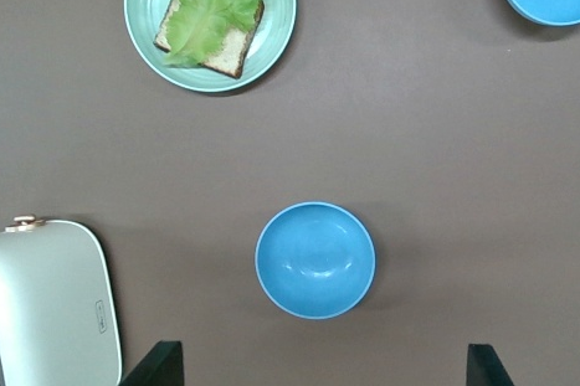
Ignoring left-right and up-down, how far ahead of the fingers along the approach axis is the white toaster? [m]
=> Approximately 0.284 metres.
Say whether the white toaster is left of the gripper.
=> Yes.
